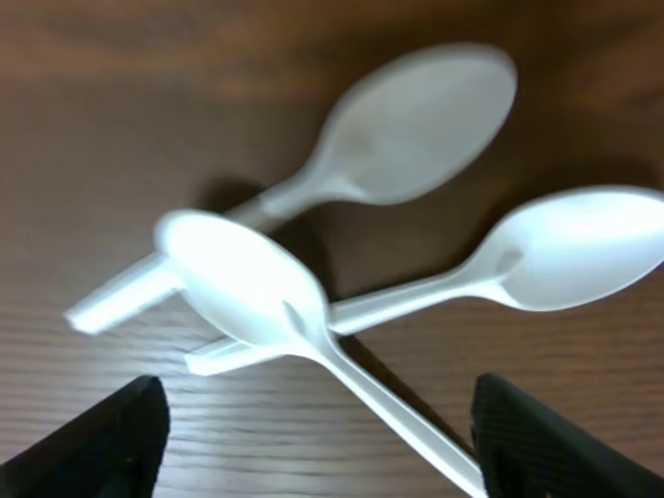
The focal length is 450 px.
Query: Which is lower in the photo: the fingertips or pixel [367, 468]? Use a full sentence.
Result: Pixel [367, 468] is lower in the photo.
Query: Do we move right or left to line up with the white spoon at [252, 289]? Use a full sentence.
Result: To grasp the white spoon at [252, 289], the jaws have to slide left.
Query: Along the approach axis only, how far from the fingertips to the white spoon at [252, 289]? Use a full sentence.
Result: The remaining forward travel before the fingers are even with the white spoon at [252, 289] is 6 cm.
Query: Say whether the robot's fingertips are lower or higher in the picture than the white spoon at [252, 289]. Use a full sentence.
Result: The robot's fingertips are lower in the picture.
